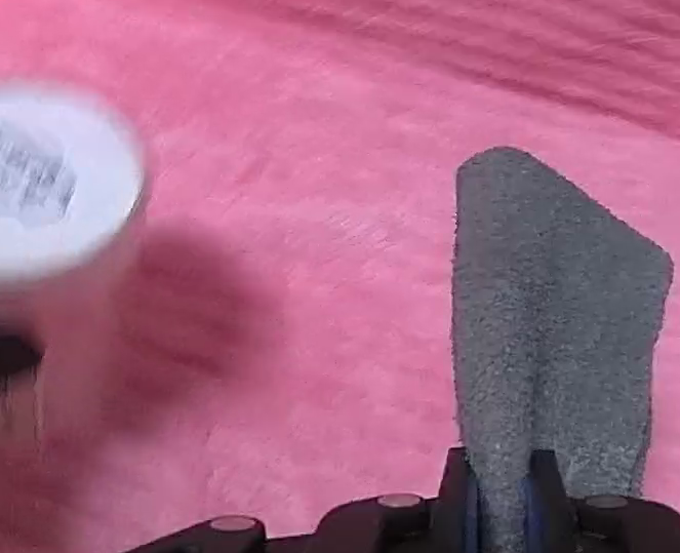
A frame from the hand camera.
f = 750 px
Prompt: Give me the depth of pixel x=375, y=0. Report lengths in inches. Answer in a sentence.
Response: I'd estimate 16.6 in.

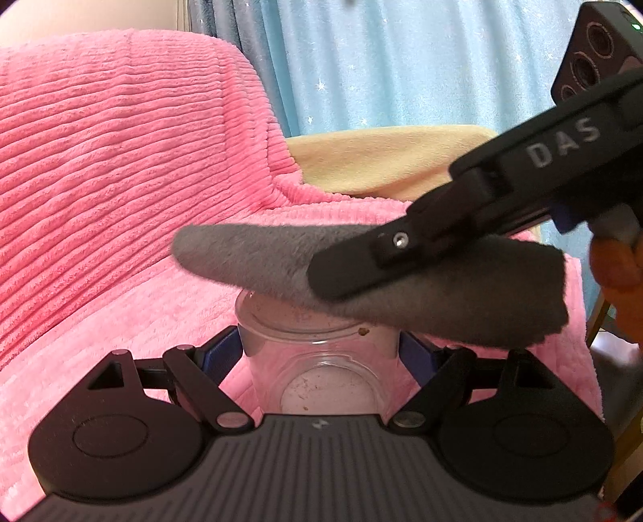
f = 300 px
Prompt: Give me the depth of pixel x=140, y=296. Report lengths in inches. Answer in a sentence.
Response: I'd estimate 13.9 in.

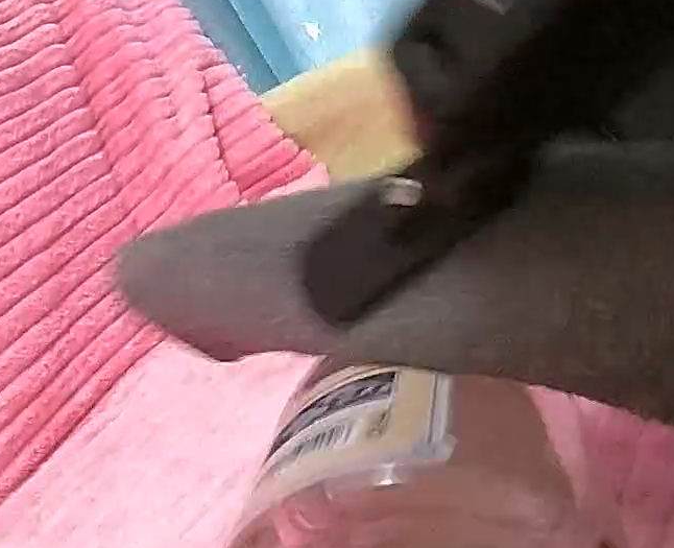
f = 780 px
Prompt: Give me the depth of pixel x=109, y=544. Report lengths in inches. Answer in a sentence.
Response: I'd estimate 13.4 in.

